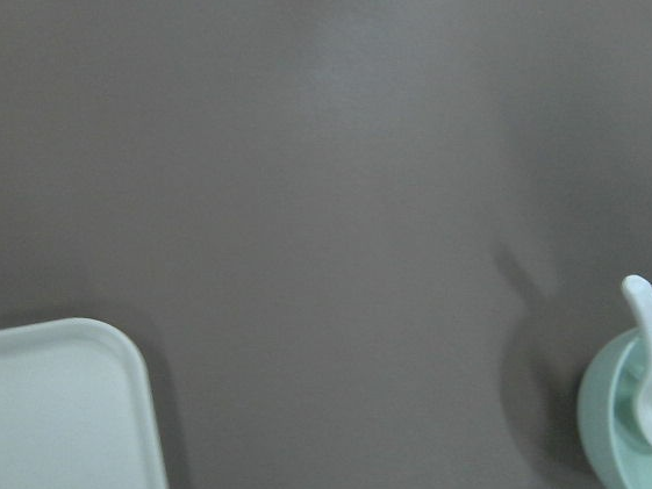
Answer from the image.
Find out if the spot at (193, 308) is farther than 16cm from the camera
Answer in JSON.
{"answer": true}
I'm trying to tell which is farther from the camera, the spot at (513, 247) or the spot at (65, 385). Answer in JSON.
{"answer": "spot at (513, 247)"}
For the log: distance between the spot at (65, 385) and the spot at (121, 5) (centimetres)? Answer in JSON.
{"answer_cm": 23.1}
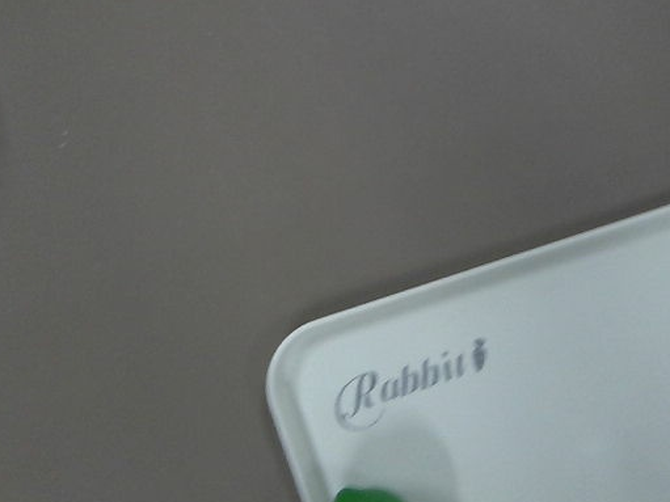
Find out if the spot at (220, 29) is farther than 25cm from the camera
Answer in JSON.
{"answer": true}
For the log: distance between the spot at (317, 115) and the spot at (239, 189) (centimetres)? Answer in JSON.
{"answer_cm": 5.9}
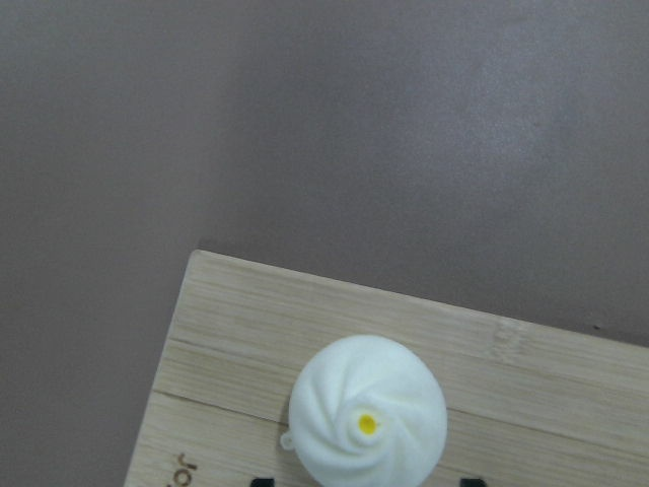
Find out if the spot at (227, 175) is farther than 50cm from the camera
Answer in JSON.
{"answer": false}
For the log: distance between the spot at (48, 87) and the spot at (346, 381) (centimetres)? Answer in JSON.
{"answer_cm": 22.6}
